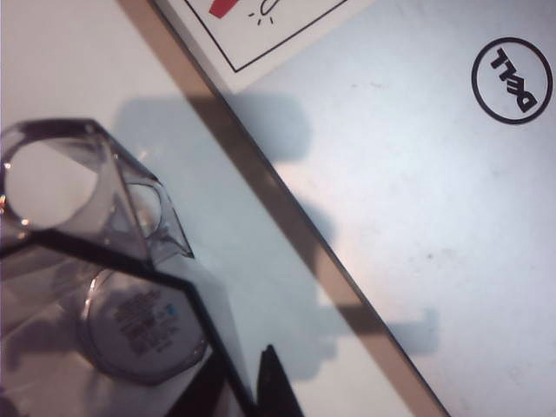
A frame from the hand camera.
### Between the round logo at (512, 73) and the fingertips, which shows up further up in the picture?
The round logo at (512, 73)

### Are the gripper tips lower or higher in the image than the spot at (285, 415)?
Higher

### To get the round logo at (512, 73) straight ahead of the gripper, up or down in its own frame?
Up

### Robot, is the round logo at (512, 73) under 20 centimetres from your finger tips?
Yes

